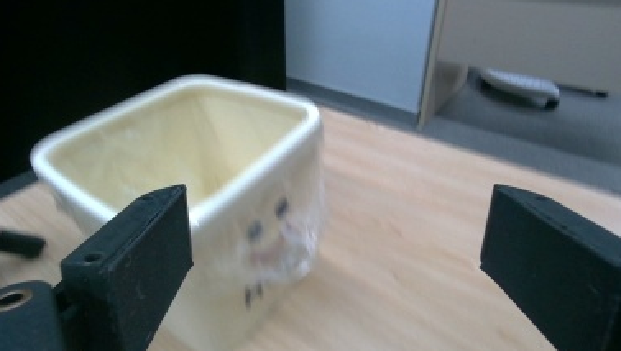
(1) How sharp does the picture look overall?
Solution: The picture is rather soft and blurry, especially in the background.
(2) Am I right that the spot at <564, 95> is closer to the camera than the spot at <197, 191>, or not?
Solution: nope
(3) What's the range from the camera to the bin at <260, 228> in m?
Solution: 0.24
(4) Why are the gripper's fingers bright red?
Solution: They're actually black, not red
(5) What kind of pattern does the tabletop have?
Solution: Light wood grain
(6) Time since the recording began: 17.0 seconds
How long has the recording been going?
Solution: 17.0 seconds
